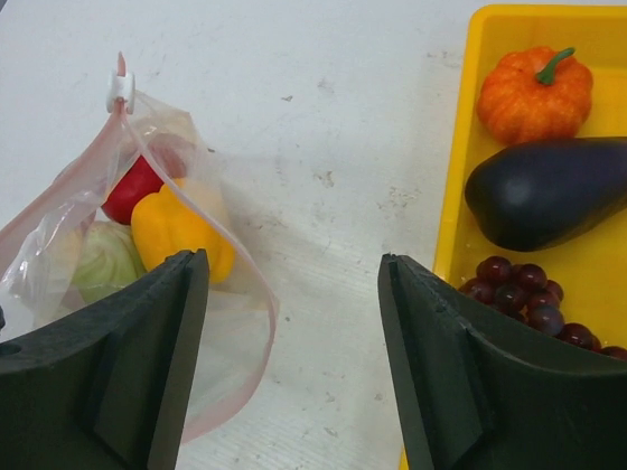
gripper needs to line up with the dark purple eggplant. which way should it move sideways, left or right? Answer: right
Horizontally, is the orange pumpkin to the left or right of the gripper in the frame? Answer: right
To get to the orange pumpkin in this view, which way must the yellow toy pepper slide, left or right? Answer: right
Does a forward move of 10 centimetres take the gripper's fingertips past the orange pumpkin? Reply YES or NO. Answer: NO
